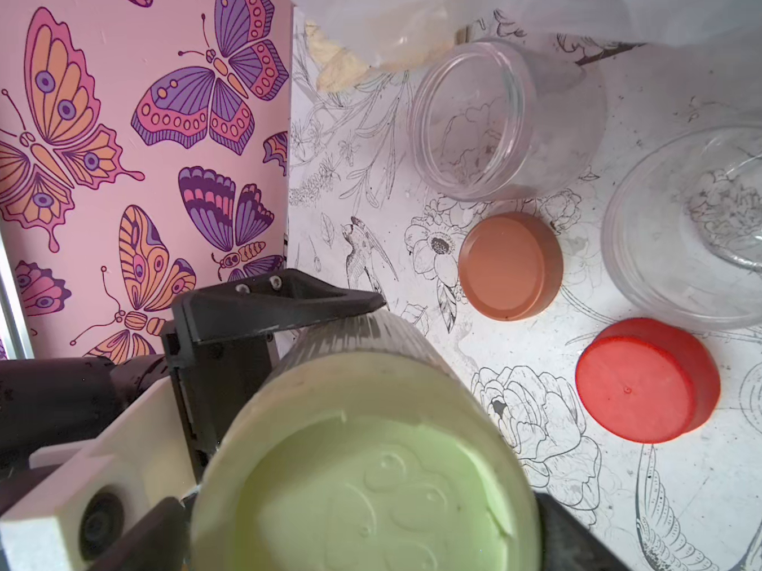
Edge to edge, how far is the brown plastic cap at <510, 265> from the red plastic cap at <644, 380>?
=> 0.045 meters.
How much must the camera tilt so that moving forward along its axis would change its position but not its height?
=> 39°.
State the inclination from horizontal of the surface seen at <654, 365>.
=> 3°.
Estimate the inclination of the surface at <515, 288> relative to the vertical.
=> 89°.
